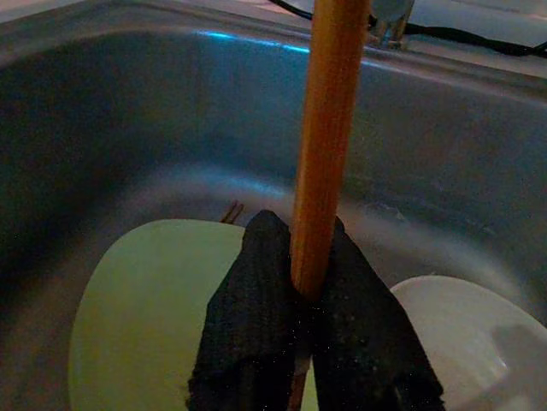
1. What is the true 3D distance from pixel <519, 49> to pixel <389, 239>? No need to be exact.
0.22 metres
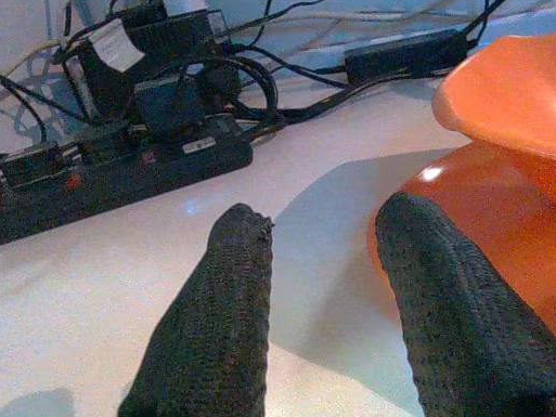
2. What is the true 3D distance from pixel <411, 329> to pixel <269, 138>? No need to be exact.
0.32 metres
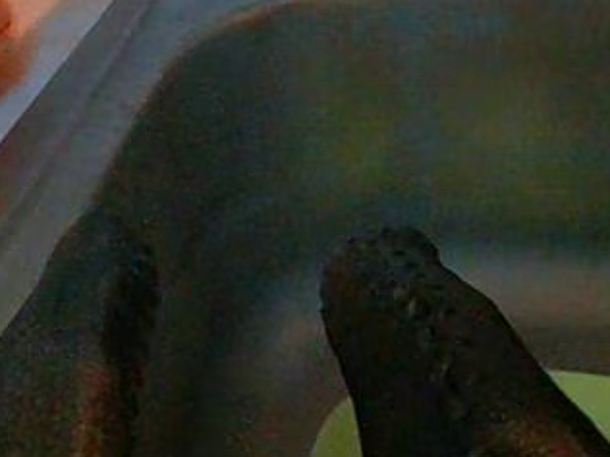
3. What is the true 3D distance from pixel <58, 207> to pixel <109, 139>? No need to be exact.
0.04 metres
